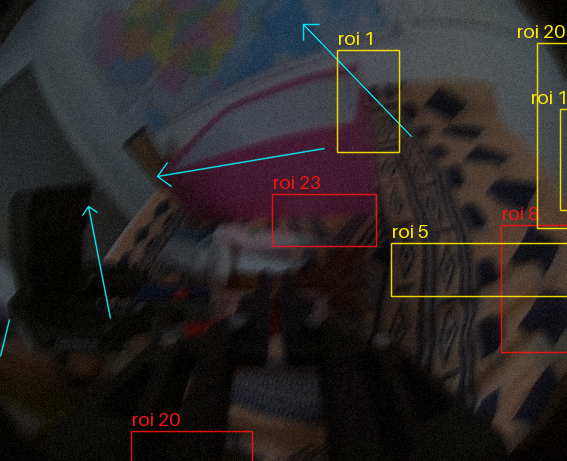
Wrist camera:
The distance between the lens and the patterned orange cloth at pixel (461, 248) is 136 millimetres.
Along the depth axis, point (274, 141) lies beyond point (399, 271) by 24 millimetres.
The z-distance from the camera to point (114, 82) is 503 millimetres.
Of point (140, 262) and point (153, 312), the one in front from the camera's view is point (153, 312).
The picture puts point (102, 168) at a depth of 1089 millimetres.
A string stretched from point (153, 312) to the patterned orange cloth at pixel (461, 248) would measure 241 millimetres.
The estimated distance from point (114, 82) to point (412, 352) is 981 millimetres.
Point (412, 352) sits 103 millimetres from the camera.
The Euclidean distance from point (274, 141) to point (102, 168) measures 1499 millimetres.
